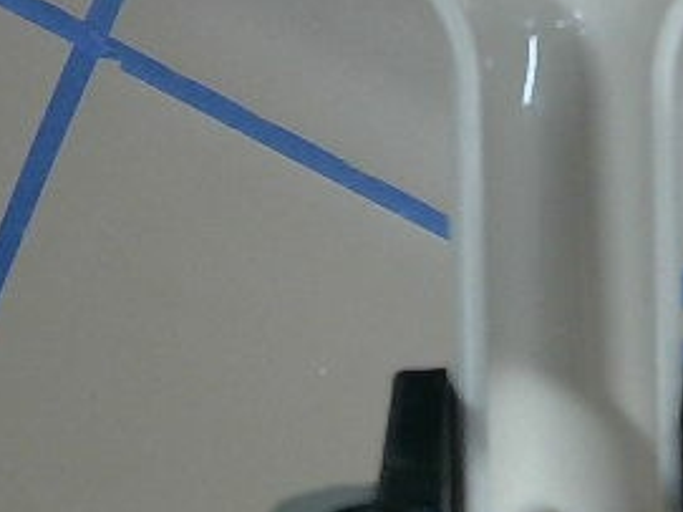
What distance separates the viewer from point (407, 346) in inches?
18.50

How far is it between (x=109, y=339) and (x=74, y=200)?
61 mm

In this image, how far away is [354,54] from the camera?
425mm

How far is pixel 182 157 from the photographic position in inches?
17.84

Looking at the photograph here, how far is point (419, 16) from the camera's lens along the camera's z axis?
1.359ft

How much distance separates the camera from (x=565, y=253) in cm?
14.6

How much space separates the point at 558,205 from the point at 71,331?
377 mm

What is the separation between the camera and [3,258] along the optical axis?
487 millimetres

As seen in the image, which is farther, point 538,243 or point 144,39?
point 144,39

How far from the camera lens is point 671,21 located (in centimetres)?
14.2

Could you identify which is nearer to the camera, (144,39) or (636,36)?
(636,36)

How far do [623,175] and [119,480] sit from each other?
0.411 meters

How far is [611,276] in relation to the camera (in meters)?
0.145

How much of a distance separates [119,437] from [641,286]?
1.303 feet

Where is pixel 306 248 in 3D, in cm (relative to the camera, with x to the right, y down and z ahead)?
(-1.3, -0.3, 46.0)

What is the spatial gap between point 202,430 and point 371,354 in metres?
0.082

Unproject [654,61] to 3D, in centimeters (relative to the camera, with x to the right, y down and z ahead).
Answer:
(4.0, -2.5, 14.4)

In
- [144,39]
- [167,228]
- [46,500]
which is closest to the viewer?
[144,39]

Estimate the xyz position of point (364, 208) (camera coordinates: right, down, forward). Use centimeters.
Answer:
(0.9, -1.8, 44.9)

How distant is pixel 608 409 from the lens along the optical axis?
0.472 ft

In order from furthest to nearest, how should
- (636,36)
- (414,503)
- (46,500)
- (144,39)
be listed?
(46,500), (144,39), (636,36), (414,503)
